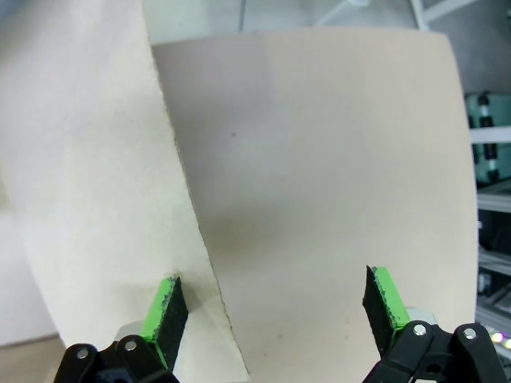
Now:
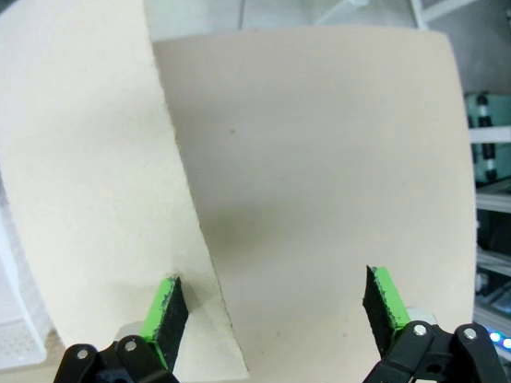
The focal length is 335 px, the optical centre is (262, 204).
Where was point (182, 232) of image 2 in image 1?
[180, 234]
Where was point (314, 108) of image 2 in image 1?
[314, 109]
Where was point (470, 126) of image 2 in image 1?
[471, 127]
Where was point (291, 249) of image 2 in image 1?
[291, 250]
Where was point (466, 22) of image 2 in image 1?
[466, 22]
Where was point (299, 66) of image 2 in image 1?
[298, 68]
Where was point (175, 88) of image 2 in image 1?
[175, 91]
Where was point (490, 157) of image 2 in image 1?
[492, 158]
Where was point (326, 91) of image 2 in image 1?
[326, 92]
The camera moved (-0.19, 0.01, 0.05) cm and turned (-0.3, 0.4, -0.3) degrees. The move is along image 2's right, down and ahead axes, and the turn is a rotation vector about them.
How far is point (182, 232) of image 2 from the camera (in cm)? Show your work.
Same point in image 1: (180, 234)
Lens distortion: small
With the camera's turn undone = (180, 234) rotated by (0.3, -0.4, 0.3) degrees = (177, 232)
Shift in x = 177 − 182 = -5 px, too small to triangulate
Depth ≈ 14.1 cm
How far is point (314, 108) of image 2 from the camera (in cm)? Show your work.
Same point in image 1: (314, 109)
Lens distortion: small
With the camera's turn undone = (314, 109) rotated by (0.3, -0.4, 0.3) degrees = (312, 107)
Shift in x = 312 − 314 = -2 px, too small to triangulate
Depth ≈ 31.2 cm
